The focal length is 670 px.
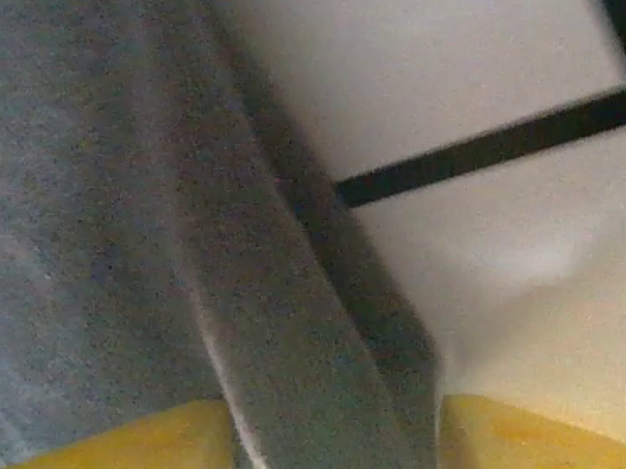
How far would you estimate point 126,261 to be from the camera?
0.115 metres

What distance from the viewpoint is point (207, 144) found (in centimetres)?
9.2

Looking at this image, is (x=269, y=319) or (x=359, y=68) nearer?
(x=359, y=68)

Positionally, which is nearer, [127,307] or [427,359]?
[427,359]

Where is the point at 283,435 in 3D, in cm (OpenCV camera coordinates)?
(-0.4, 3.0, 10.3)

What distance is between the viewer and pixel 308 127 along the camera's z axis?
8.4 cm

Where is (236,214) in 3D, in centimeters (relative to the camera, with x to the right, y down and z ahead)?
(-1.1, -0.3, 9.4)

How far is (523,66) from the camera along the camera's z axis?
6.4 centimetres

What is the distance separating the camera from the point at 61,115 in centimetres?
10.6

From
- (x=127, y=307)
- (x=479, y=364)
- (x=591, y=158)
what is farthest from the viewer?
(x=127, y=307)

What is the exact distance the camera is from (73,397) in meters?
0.141

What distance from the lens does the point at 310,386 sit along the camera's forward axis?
100mm

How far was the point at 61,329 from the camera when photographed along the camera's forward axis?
0.134m

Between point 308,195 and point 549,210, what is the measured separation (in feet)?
0.105

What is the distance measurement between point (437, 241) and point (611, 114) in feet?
0.087

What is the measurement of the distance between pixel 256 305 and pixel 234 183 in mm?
18

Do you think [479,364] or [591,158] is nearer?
[591,158]

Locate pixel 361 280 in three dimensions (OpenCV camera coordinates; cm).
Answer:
(0.7, 0.6, 9.2)

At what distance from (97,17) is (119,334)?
58mm

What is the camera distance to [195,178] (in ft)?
0.309

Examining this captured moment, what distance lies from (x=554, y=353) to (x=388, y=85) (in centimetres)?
3.8

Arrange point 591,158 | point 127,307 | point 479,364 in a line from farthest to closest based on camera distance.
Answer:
1. point 127,307
2. point 479,364
3. point 591,158

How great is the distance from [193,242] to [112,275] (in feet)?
0.093
